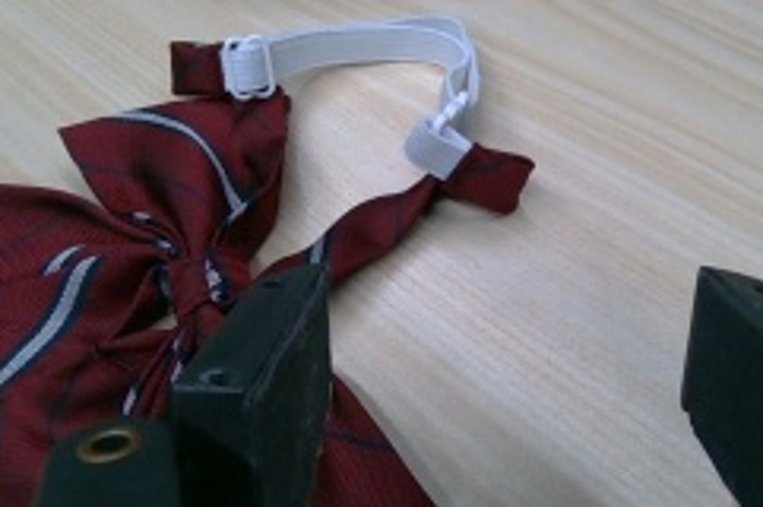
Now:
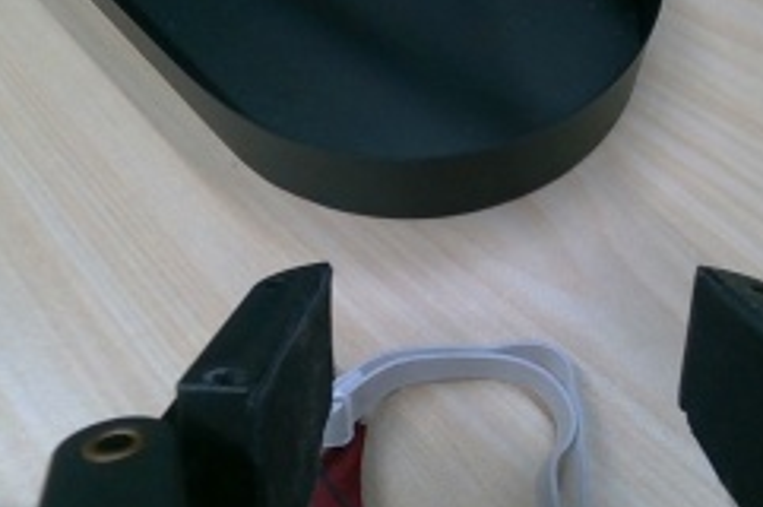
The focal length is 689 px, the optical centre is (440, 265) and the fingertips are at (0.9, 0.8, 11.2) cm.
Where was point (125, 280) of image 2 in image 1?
[71, 36]
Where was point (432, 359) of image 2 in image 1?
[342, 34]
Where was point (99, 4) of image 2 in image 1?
out of view
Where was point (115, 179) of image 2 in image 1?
out of view
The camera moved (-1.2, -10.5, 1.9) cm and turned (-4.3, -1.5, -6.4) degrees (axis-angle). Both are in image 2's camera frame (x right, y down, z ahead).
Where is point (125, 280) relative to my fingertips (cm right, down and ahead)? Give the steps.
In image 1: (71, 36)
Lens distortion: small
Without the rotation = (71, 36) rotated by (4.3, 1.5, 6.4) degrees = (114, -59)
Parallax in y = -59 - 280 = -339 px
Pixels from centre = -59 - 265 = -324 px
Depth = (focal length * move down - pixels from centre * move ahead) / parallax = (689 * (-10.5) - (-324) * 1.9) / (-339) = (-7234.5 - (-615.6)) / (-339) = -6618.9 / (-339) = 19.5 cm
Right of the camera = (x - centre x) * depth / focal length = (125 - 440) * 19.5 / 689 = -8.9 cm
Down from the camera = (y - centre y) * depth / focal length = (280 - 265) * 19.5 / 689 = 0.4 cm
From the fingertips = (right, down, depth) - fingertips = (-8.9, 0.4, 19.5) - (0.9, 0.8, 11.2) = (-9.8, -0.4, 8.3) cm
Between the fingers? no
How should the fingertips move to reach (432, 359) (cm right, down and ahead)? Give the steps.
In image 1: (342, 34)
Lens distortion: small
Without the rotation = (342, 34) rotated by (4.3, 1.5, 6.4) degrees = (388, -33)
Parallax in y = -33 - 359 = -392 px
Pixels from centre = -33 - 265 = -298 px
Depth = (focal length * move down - pixels from centre * move ahead) / parallax = (689 * (-10.5) - (-298) * 1.9) / (-392) = (-7234.5 - (-566.2)) / (-392) = -6668.3 / (-392) = 17.0 cm
Right of the camera = (x - centre x) * depth / focal length = (432 - 440) * 17.0 / 689 = -0.2 cm
Down from the camera = (y - centre y) * depth / focal length = (359 - 265) * 17.0 / 689 = 2.3 cm
From the fingertips = (right, down, depth) - fingertips = (-0.2, 2.3, 17.0) - (0.9, 0.8, 11.2) = (-1.1, 1.5, 5.8) cm
Between the fingers? no
